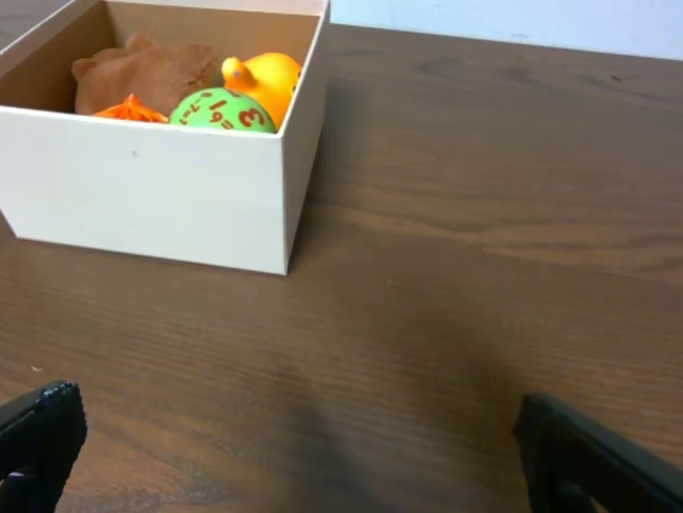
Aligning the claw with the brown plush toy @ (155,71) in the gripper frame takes 9.8 cm to the left and 5.4 cm up.
